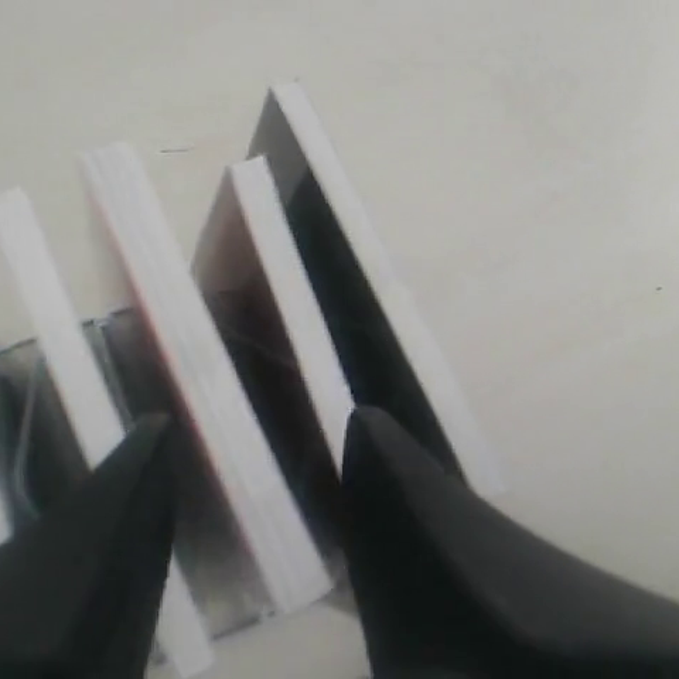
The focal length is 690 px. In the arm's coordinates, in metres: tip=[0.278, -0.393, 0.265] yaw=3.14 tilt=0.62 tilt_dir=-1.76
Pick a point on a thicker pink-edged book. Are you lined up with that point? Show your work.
Thicker pink-edged book: at (208, 398)
Spot straight below the gripper: (232, 490)
Error right in the image ≈ -0.007 m
Error up in the image ≈ 0.024 m
Image right, in the arm's axes = (cos(yaw), sin(yaw)) = (cos(3.14), sin(3.14)) = (-1.000, 0.002)
Image up, in the arm's axes = (-sin(yaw), cos(yaw)) = (-0.002, -1.000)
Move = error right · image right + error up · image up = -0.007 · (-1.000, 0.002) + 0.024 · (-0.002, -1.000) = (0.007, -0.024) m
New position = tip + move = (0.278, -0.393) + (0.007, -0.024) = (0.285, -0.417) m
Length of the move = √(0.007² + (-0.024)²) = 0.025 m
Lined up (within 0.02 m)? 0.025 ≥ 0.02, so no
